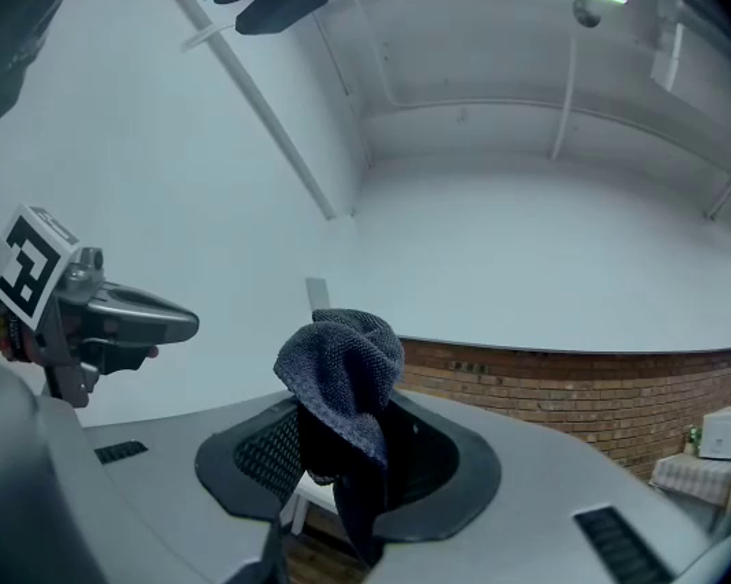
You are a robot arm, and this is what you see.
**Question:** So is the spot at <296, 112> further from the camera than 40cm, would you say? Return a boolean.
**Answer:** true

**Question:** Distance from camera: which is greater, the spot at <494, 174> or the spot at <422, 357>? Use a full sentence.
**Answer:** As for the spot at <494, 174> and the spot at <422, 357>, the farther away is the spot at <494, 174>.

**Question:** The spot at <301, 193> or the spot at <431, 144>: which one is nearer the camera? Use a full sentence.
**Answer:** Of the spot at <301, 193> and the spot at <431, 144>, the shallower in depth is the spot at <301, 193>.

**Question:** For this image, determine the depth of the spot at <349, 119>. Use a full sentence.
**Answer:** In this image, the depth of the spot at <349, 119> is roughly 142.8cm.

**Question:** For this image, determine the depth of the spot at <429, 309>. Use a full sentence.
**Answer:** The z-distance from the camera to the spot at <429, 309> is 115.6cm.

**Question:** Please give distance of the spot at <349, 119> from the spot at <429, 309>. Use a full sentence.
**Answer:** Between the spot at <349, 119> and the spot at <429, 309>, the distance is 163.9cm.

